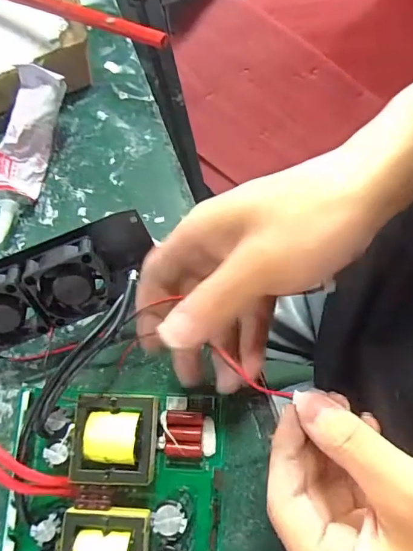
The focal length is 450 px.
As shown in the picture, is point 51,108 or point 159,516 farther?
point 51,108

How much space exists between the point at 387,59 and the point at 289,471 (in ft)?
2.619

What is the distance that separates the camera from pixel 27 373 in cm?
28.4

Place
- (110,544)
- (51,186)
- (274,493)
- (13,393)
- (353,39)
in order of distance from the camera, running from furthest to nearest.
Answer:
(353,39) → (51,186) → (13,393) → (110,544) → (274,493)

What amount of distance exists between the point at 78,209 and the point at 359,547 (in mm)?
255

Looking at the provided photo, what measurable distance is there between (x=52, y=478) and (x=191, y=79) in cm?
78.7

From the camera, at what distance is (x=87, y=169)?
32.0cm

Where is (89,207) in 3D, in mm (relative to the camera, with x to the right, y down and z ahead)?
(-80, -46, 312)

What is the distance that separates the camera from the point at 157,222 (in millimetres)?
306

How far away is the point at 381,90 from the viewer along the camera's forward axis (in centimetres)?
80.1

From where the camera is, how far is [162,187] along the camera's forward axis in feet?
1.024

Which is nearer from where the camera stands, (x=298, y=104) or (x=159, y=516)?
(x=159, y=516)

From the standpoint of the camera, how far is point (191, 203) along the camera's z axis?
1.018ft

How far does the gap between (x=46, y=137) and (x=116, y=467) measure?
8.48 inches

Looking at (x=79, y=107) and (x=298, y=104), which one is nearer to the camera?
(x=79, y=107)

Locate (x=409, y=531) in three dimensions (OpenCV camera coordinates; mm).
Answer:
(78, 99, 169)

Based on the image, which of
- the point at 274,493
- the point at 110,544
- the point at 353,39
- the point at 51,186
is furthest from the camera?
the point at 353,39

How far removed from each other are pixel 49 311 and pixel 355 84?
2.457 ft

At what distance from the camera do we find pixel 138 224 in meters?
0.262

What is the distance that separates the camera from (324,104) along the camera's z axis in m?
0.820

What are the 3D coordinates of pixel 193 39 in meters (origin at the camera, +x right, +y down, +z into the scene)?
(-0.025, -0.441, 0.861)

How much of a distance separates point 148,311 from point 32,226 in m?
0.119

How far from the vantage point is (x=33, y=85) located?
0.999 ft
